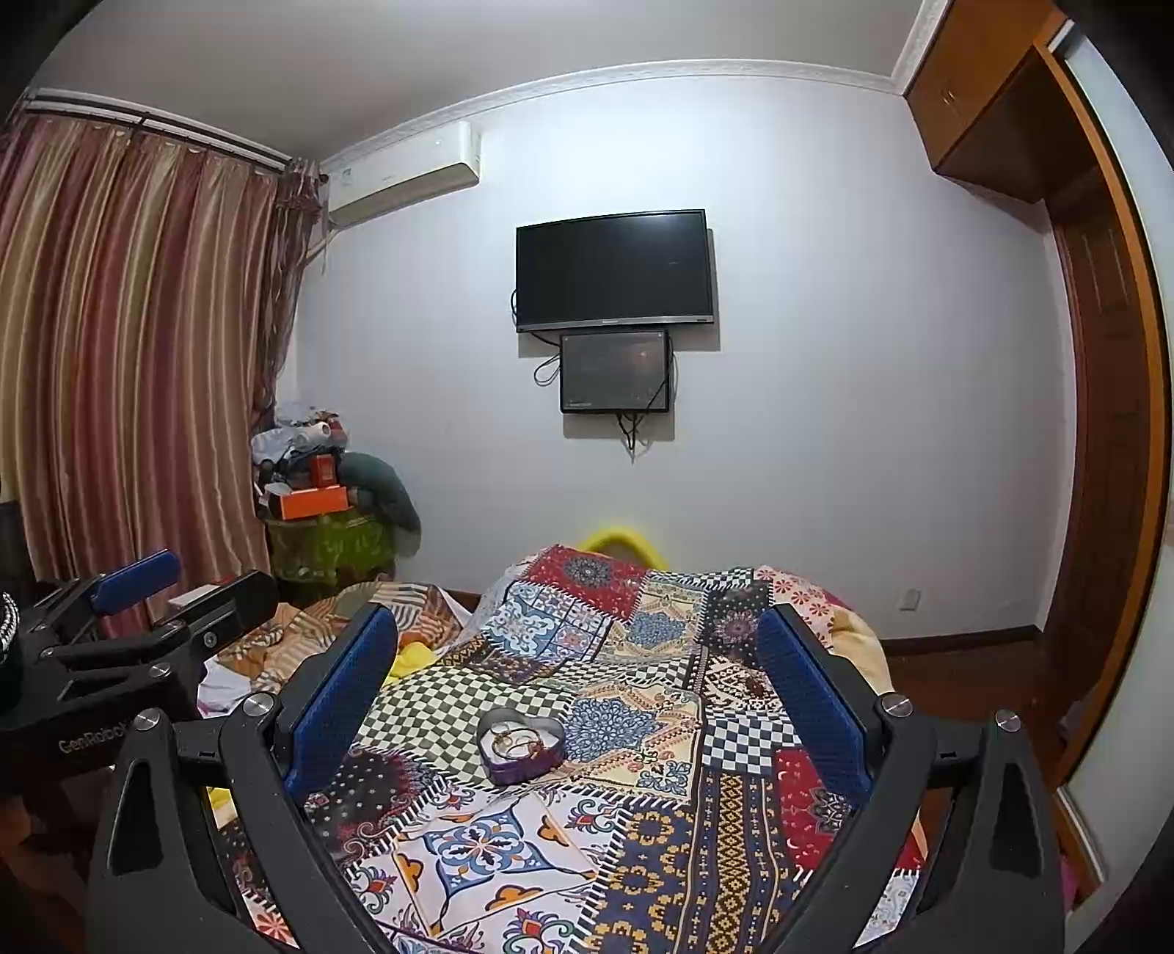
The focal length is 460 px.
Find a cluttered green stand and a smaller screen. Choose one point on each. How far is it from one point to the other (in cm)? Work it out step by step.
Cluttered green stand: at (330, 543), depth ≈ 157.9 cm
Smaller screen: at (614, 372), depth ≈ 154.8 cm
Gap in the image plane ≈ 125.0 cm
Depth gap = 157.9 - 154.8 = 3.1 cm
Distance = sqrt(gap in the image plane^2 + depth gap^2) = sqrt(125.0^2 + 3.1^2) = 125.0 cm
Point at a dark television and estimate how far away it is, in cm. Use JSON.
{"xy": [614, 271], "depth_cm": 149.2}
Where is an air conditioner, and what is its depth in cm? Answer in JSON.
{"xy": [400, 175], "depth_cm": 160.5}
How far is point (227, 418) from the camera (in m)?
1.559
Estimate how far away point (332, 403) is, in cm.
201.0
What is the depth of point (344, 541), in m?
1.650
